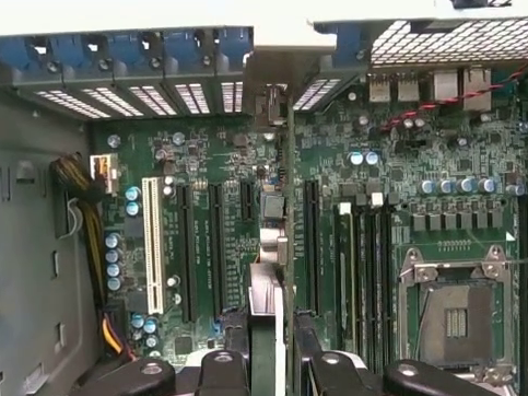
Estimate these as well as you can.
<question>4 inches wide hole, the CPU socket pass or not
[A] Yes
[B] No</question>
<answer>A</answer>
<question>Estimate the distance from the camera to the motherboard.
[A] 11.1 inches
[B] 6.1 inches
[C] 20.2 inches</question>
<answer>A</answer>
<question>What distance separates the motherboard at (407, 163) from the CPU socket at (461, 310)?
[A] 4.1 inches
[B] 9.0 inches</question>
<answer>A</answer>
